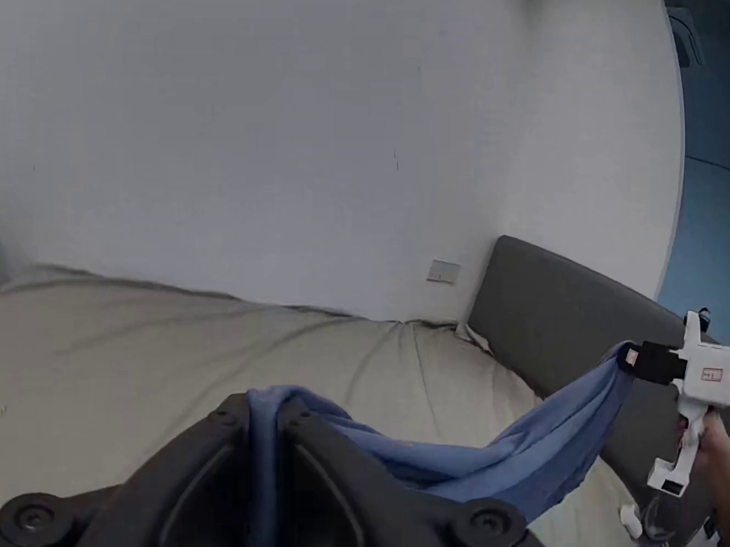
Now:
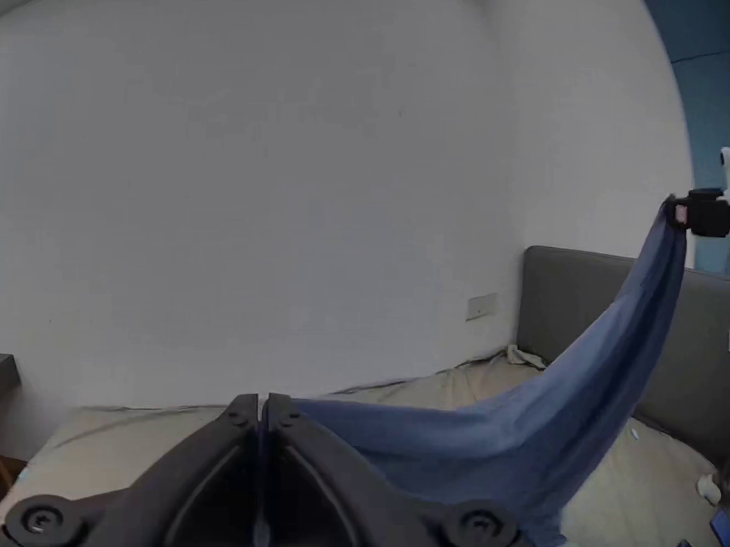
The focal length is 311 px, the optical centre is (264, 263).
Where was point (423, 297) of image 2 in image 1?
[392, 240]
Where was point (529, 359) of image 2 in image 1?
[476, 339]
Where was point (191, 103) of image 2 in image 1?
out of view
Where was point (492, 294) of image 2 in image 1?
[456, 264]
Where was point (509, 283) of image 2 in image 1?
[476, 261]
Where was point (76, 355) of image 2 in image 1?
[50, 208]
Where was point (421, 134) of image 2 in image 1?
[434, 94]
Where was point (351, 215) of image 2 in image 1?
[347, 140]
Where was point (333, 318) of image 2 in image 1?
[304, 229]
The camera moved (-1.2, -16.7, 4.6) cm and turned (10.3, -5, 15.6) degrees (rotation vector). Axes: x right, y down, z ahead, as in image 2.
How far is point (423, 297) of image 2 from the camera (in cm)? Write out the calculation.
In image 1: (392, 240)
Lens distortion: too large to triangulate
Depth ~ 110.0 cm
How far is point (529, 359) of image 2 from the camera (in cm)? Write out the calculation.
In image 1: (476, 339)
Lens distortion: too large to triangulate
Depth ~ 98.9 cm
